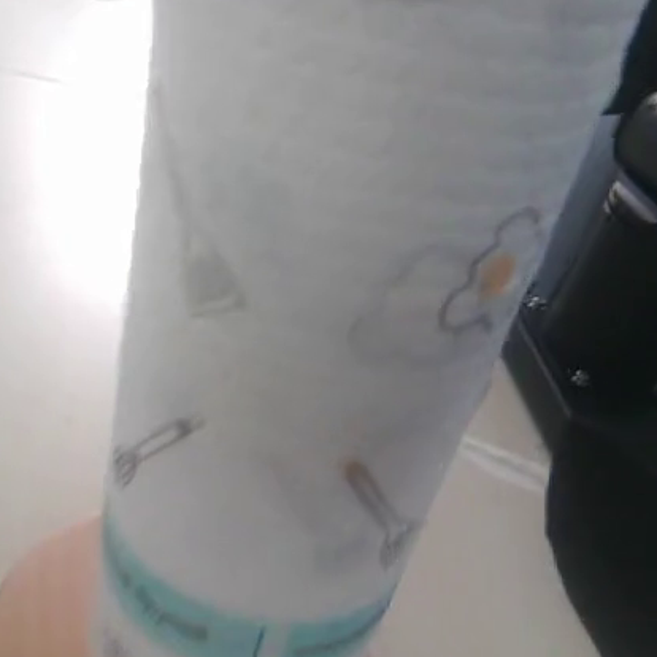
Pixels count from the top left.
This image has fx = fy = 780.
Query: how far forward along the gripper's pointing direction is the roll at (318,326) relative to the finger tips
(in centimeters)
Result: About 1.8 cm.
Query: I need to point straight at the roll at (318,326). How much left/right, how much up/down, in centimeters?
Result: 1.2 cm right, then 2.4 cm up.
